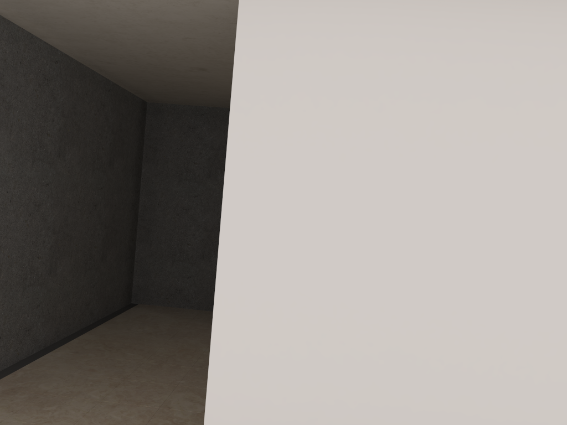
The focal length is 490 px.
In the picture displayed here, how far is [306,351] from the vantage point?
7.07ft

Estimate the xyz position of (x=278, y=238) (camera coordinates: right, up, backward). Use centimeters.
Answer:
(-2, -12, -216)

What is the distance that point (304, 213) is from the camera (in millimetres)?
2146

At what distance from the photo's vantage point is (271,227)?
216 cm

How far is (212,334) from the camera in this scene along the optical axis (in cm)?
218

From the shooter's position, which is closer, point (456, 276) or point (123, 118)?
point (456, 276)

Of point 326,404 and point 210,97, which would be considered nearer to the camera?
point 326,404

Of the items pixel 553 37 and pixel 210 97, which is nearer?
pixel 553 37

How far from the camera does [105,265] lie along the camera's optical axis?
17.3ft

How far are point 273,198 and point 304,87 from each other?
1.65 feet

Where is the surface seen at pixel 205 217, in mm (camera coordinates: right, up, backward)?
(-961, -65, -6021)

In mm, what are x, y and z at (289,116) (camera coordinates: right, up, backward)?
(25, 420, -2145)

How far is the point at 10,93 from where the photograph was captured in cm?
345

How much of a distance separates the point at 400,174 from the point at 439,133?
238 mm

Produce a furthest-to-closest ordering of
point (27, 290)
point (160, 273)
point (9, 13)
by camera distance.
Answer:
point (160, 273), point (27, 290), point (9, 13)

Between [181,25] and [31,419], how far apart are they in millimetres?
2594

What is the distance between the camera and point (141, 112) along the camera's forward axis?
589cm

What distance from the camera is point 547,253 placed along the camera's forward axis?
2.07 meters

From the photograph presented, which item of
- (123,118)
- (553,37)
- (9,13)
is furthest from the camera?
(123,118)

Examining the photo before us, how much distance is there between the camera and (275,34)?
214cm

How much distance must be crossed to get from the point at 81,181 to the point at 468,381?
378 cm

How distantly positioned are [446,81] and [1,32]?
294 centimetres

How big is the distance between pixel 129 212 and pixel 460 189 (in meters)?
4.50
